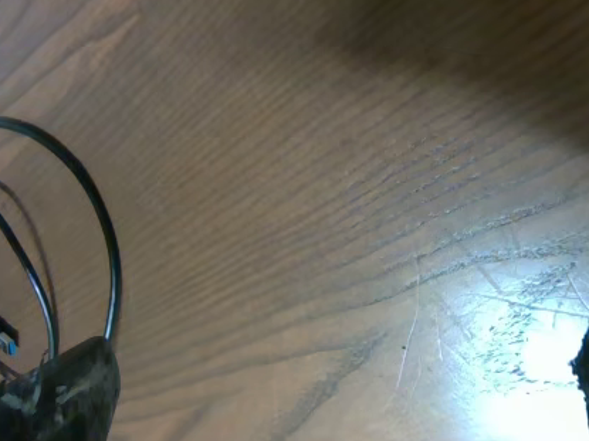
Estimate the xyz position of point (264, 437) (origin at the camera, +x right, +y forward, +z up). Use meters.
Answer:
(-0.014, 0.238, -0.110)

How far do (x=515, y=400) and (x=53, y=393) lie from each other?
15.9 cm

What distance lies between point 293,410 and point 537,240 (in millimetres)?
139

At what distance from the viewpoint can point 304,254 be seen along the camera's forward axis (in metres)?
0.201

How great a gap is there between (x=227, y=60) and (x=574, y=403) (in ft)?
0.628

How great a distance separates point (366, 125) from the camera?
6.86 inches

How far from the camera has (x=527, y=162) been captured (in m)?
0.150

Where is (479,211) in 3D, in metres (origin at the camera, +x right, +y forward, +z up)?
(0.067, 0.161, 0.003)

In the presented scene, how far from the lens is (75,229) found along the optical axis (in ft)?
0.890

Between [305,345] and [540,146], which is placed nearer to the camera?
[540,146]

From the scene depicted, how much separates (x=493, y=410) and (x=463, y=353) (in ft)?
0.083

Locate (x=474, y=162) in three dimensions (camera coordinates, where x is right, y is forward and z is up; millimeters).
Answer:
(64, 158, 21)

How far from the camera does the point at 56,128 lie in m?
0.260

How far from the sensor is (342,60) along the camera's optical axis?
0.568ft

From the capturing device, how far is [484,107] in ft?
0.499

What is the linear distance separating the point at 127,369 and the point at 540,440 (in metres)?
0.219

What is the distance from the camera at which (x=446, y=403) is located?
185 mm

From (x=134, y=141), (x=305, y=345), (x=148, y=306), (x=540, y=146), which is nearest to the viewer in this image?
(x=540, y=146)

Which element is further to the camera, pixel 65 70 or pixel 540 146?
pixel 65 70

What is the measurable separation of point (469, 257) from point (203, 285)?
13.0cm

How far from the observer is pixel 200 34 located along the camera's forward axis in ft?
0.659

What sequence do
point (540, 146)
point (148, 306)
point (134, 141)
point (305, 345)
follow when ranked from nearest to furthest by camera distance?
1. point (540, 146)
2. point (305, 345)
3. point (134, 141)
4. point (148, 306)

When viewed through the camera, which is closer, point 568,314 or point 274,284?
point 568,314
